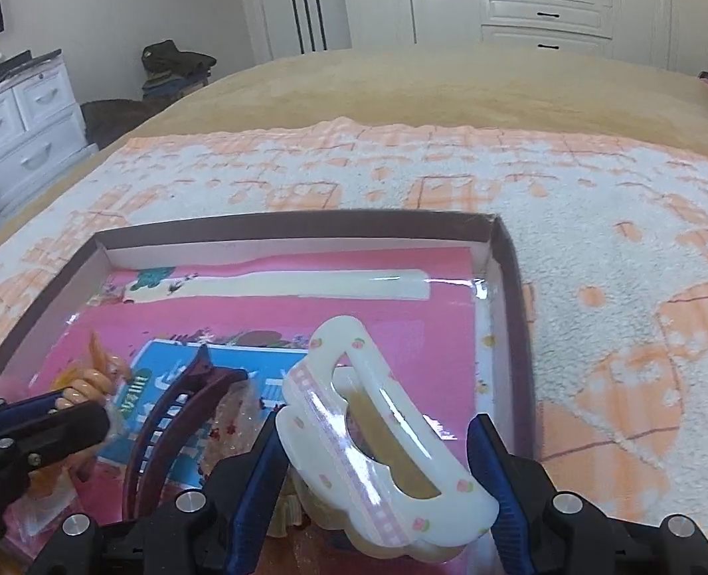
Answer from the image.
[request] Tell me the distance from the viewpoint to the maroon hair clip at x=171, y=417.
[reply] 15.7 cm from the camera.
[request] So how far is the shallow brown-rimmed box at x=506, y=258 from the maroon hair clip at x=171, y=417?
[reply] It comes to 17.3 cm.
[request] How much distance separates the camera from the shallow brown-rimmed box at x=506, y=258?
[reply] The camera is 19.2 cm from the shallow brown-rimmed box at x=506, y=258.
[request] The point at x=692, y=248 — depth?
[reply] I'd estimate 21.9 cm.
